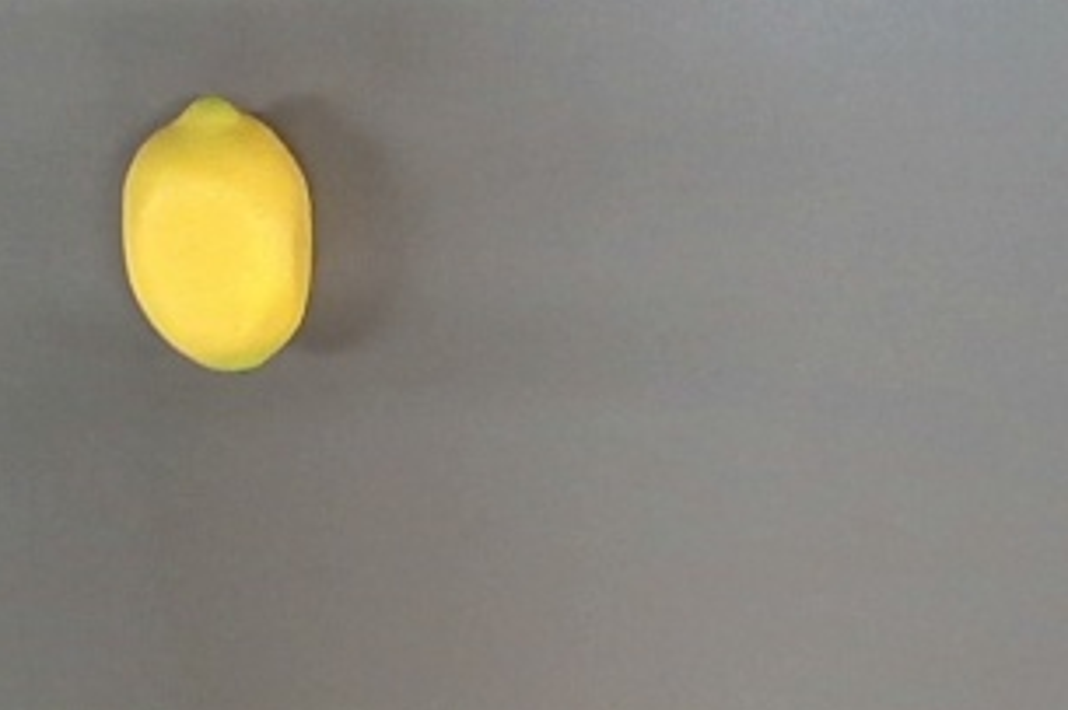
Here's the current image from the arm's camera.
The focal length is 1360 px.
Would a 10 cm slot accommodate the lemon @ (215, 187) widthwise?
Yes.
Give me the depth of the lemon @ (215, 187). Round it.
The lemon @ (215, 187) has a depth from the camera of 44 cm.
